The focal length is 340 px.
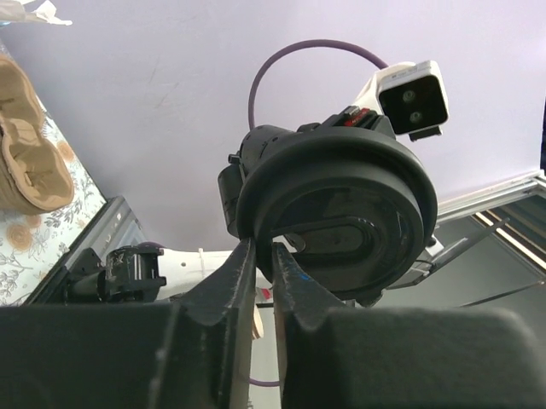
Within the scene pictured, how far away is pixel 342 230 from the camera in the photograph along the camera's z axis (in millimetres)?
146

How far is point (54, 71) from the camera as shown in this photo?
0.61 metres

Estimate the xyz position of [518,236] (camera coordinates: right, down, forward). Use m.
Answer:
(1.504, 0.172, 1.974)

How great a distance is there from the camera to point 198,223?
31.30 inches

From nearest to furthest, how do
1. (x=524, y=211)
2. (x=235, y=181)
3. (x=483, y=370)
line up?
(x=483, y=370) < (x=235, y=181) < (x=524, y=211)

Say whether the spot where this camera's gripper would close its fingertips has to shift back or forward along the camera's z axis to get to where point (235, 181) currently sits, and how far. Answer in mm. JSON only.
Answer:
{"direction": "forward", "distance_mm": 209}

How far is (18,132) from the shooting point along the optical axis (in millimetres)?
423

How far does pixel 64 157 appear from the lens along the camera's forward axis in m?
0.60

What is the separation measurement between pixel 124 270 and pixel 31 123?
0.25m

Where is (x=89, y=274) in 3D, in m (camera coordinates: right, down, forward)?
(-0.266, 0.101, 0.498)

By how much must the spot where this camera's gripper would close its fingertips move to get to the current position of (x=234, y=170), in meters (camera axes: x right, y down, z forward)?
(-0.034, -0.058, 0.216)

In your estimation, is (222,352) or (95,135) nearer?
(222,352)

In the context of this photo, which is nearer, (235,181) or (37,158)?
(235,181)

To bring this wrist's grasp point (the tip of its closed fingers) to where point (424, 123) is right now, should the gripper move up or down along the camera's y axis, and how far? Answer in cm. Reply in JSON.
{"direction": "up", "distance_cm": 8.2}

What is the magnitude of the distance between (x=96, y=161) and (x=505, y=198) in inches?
35.83

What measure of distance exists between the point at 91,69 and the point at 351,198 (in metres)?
0.65

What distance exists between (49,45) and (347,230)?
682 millimetres

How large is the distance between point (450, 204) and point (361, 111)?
2.113 feet

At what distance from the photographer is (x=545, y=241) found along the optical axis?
189.9cm

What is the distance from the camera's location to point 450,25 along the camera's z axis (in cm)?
60.6

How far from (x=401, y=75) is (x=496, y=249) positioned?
2119 mm

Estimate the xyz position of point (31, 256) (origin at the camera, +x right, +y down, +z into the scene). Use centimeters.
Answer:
(-32.7, 6.8, 46.2)

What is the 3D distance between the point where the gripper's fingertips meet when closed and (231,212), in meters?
0.20

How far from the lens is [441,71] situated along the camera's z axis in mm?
642

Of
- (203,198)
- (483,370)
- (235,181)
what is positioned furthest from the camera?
(203,198)

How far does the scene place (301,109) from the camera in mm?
667
